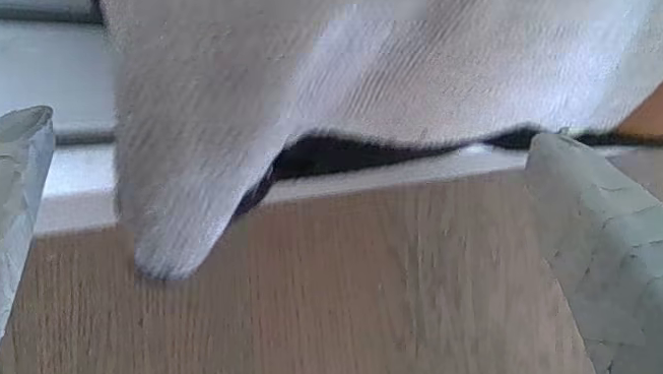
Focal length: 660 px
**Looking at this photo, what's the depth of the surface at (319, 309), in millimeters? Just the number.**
435

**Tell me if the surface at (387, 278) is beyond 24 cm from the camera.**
yep

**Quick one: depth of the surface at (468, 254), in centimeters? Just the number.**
55.7

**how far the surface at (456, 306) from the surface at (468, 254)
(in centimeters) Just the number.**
4.3

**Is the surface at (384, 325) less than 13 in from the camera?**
nope

